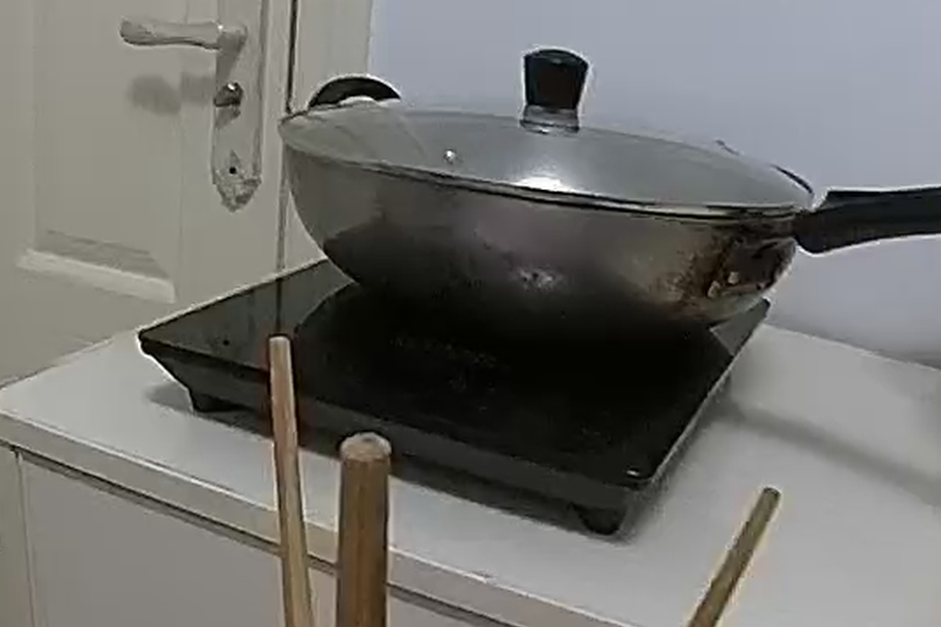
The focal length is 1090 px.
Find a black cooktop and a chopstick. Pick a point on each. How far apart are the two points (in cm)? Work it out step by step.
Black cooktop: pixel (453, 380), depth ≈ 55.2 cm
Chopstick: pixel (357, 608), depth ≈ 11.7 cm
Offset in the image plane ≈ 6.6 cm
Depth offset = 55.2 - 11.7 = 43.5 cm
Straight-line distance = √(offset in the image plane² + depth offset²) = √(6.6² + 43.5²) = 44.0 cm
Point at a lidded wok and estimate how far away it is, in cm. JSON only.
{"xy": [541, 222], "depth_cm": 50.7}
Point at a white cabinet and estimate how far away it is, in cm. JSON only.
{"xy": [875, 538], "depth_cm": 50.3}
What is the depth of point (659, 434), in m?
0.507
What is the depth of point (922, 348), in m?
0.781
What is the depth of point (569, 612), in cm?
43.4
